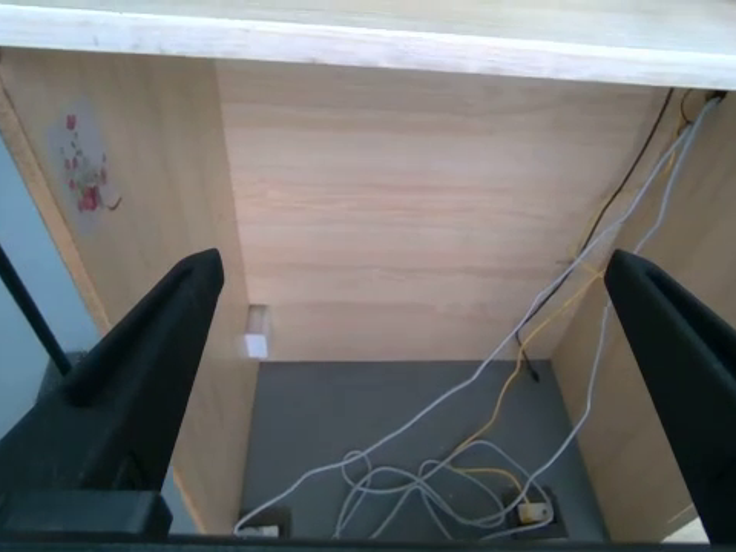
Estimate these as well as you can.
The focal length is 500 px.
(1) How far is pixel (419, 212) from where the picture was taken, in cm?
Solution: 91.4 centimeters or so.
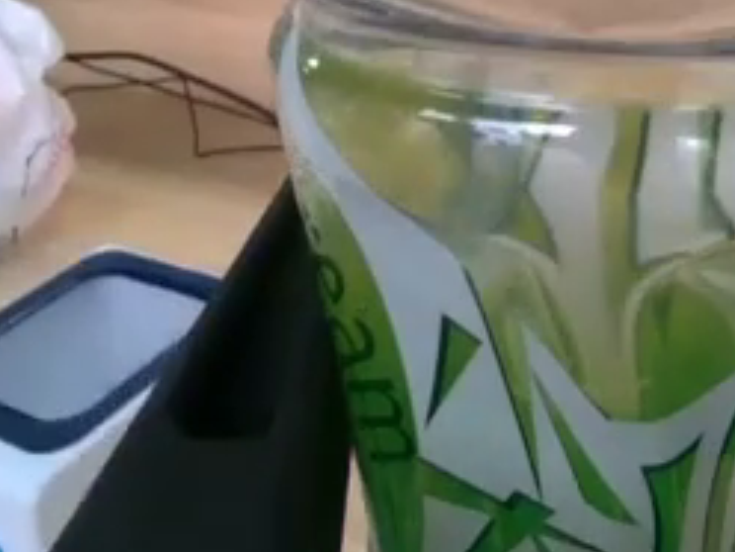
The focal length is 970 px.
(2) How far is pixel (90, 179) from where the picture was taken, in cm?
Solution: 67.1 centimeters or so.
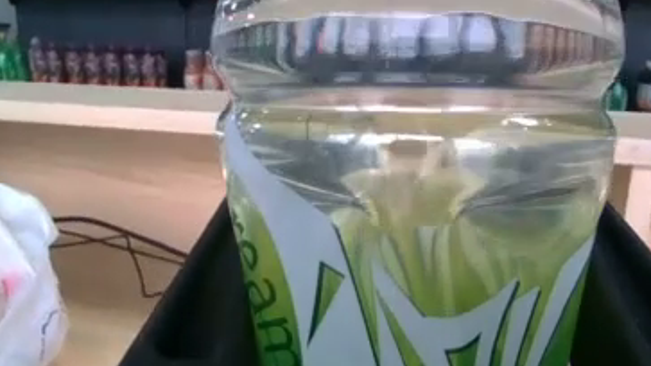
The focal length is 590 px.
(3) How far is pixel (81, 365) from where the picture was taken, in cm?
Solution: 44.6 centimeters or so.
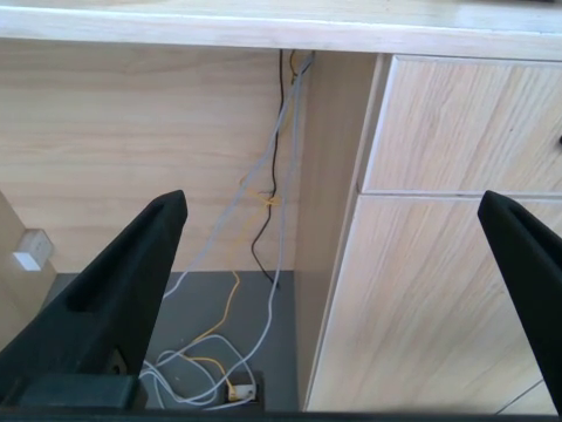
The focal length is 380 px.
(4) How far is pixel (516, 286) from where the picture was taken, in cm?
Solution: 10.4 centimeters or so.
